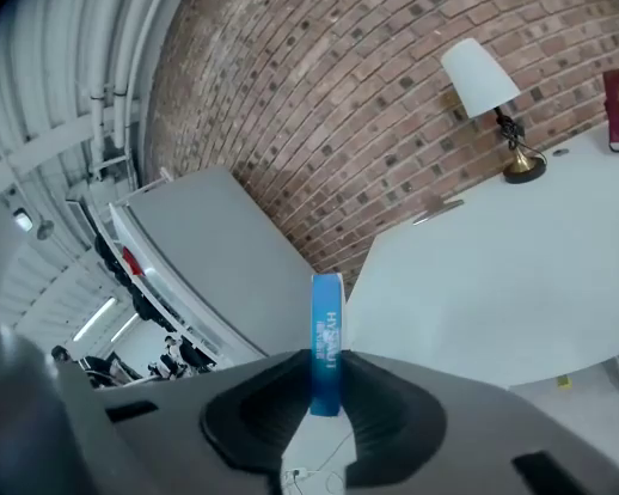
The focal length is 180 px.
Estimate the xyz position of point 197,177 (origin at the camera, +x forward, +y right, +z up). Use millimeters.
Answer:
(744, -509, 321)

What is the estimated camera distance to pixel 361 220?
75.9 cm

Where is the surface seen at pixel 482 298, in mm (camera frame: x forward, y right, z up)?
(207, 274, -77)

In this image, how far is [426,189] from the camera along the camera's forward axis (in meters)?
0.56

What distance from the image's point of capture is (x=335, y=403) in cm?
9.0

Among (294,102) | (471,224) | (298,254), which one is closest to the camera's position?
(471,224)

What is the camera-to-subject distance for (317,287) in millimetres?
116

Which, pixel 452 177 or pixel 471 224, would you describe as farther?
pixel 452 177

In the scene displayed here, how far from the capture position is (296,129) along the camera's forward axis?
0.67 meters

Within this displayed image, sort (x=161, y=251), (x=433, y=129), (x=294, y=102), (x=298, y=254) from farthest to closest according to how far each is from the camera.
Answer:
(x=298, y=254) > (x=294, y=102) > (x=161, y=251) > (x=433, y=129)

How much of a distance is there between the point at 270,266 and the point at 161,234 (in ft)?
1.48

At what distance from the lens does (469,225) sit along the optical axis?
0.36m

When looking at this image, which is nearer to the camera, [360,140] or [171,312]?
[360,140]

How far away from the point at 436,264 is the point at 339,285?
35.8 cm

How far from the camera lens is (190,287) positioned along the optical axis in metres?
0.56

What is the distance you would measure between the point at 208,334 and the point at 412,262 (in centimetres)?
85.1

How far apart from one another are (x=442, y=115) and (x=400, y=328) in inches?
24.79

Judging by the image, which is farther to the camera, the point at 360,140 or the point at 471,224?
the point at 360,140

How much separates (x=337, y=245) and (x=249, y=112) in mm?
755

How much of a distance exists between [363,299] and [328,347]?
38.6 cm

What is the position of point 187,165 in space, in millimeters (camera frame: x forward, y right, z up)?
(1119, -868, 585)

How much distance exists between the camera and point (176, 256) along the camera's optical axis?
22.52 inches

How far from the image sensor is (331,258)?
0.96m
